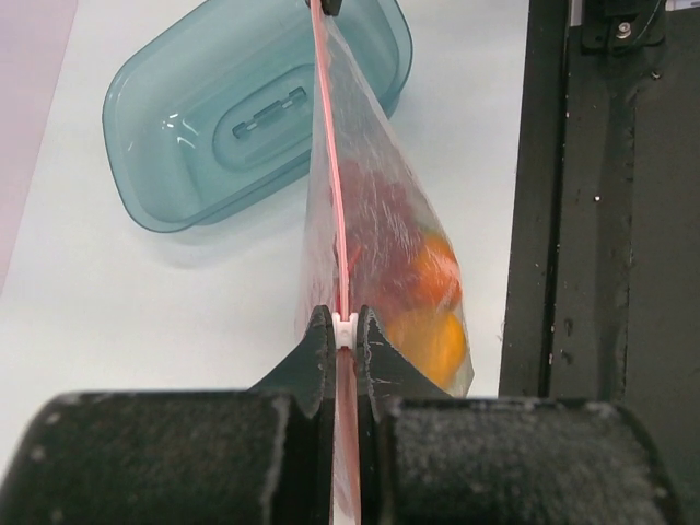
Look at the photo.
> Distance of the spot at 619,140 from the lens (cm)? No need to be exact. Leave out the unit.
40
> how far away is the spot at 282,387 from the camera in this shot
In cm, please. No need to be exact. Leave out the unit.
8
> Any idea how far the spot at 648,208 is from the spot at 619,140 (cm)? No need to be exact. Leave out the unit.
7
> Is the spot at 623,372 or is the spot at 203,160 the farther one from the camera?
spot at 203,160
> What's the camera's distance to the spot at 496,261 (cm)? No need to be exact. Leave out the unit.
42
> What is the depth value of the spot at 648,208 (cm)? No need to be exact. Leave out the unit.
38
